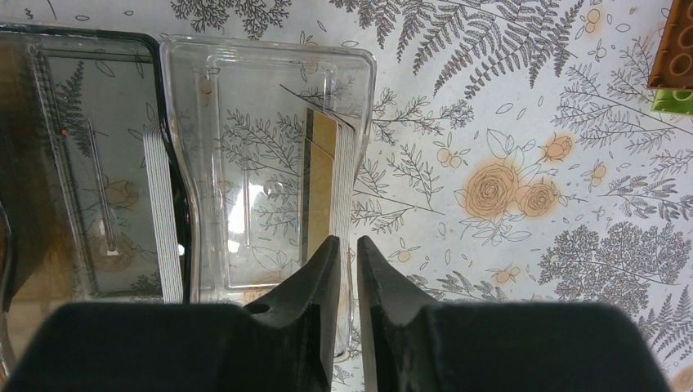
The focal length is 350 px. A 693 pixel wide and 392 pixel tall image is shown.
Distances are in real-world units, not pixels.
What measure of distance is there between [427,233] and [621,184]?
0.527 feet

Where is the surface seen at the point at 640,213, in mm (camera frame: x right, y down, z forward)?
(238, 11, 287)

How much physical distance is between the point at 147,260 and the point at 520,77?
0.263 meters

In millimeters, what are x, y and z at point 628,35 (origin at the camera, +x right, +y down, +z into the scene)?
(182, -108, 228)

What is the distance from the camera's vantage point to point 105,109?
18.5 cm

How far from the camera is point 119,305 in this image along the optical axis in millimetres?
34

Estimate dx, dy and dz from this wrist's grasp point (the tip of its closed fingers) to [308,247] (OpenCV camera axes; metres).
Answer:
(-0.027, 0.014, 0.090)

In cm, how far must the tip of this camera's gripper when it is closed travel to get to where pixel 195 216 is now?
7.3

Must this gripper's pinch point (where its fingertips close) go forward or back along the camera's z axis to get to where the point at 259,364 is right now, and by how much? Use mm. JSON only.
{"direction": "back", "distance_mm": 101}

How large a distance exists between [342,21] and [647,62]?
21.2cm

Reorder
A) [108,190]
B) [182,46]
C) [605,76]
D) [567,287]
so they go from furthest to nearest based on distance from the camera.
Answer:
1. [567,287]
2. [605,76]
3. [108,190]
4. [182,46]

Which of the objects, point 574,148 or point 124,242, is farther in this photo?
point 574,148

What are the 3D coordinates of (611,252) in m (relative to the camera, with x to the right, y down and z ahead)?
(0.222, 0.045, 0.297)

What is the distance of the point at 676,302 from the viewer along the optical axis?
0.338 metres

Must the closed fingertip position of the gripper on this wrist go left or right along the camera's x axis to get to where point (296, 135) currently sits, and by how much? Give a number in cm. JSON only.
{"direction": "left", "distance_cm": 3.1}

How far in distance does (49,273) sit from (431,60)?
0.262 meters

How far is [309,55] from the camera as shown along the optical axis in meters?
0.195

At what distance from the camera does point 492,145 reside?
23.8 cm

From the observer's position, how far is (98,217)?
0.204 metres

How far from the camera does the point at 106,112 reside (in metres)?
0.186

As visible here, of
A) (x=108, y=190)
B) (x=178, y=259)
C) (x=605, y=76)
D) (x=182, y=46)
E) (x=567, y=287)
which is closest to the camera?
(x=178, y=259)

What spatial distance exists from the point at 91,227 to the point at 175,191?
0.323ft

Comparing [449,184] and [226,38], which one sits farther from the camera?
[449,184]

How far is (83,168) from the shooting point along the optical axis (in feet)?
0.634

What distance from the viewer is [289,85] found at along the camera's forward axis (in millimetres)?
199

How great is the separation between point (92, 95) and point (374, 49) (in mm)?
152

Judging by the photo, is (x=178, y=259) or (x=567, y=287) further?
(x=567, y=287)
